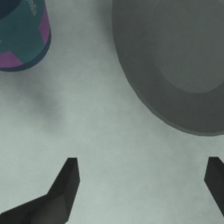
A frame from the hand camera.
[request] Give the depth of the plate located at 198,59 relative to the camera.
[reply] 15.9 cm
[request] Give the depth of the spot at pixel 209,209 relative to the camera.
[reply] 17.1 cm
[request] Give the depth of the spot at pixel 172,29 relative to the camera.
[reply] 15.2 cm
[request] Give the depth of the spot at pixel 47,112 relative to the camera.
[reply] 13.4 cm
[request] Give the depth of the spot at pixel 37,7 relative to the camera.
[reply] 8.0 cm
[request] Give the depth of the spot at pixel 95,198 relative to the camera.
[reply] 14.5 cm
